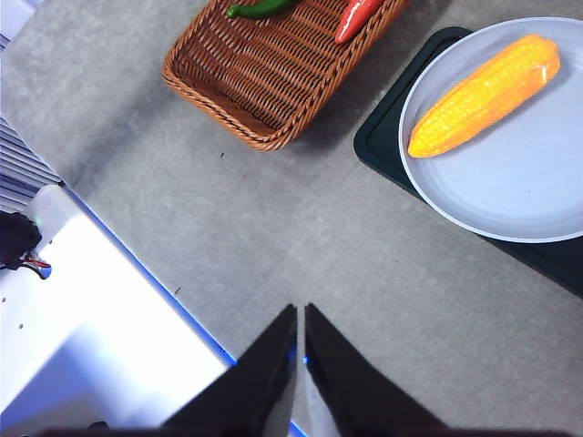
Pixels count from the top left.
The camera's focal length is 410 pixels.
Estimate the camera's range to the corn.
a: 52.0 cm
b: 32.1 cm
b
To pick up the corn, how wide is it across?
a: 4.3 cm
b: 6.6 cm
a
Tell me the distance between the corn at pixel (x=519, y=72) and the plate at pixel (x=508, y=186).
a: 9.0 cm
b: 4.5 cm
a
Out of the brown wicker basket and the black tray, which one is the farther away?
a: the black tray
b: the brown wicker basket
b
